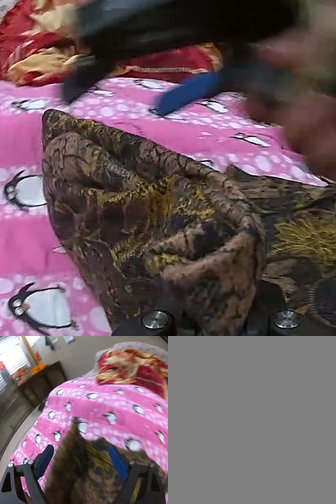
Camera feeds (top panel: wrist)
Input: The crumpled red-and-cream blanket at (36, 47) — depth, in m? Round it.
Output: 0.63 meters
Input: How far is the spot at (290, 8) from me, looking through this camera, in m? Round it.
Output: 0.11 meters
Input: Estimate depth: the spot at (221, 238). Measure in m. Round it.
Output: 0.10 meters
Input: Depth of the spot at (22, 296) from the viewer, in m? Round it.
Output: 0.23 meters
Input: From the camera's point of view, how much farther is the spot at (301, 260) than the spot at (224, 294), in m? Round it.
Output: 0.18 meters
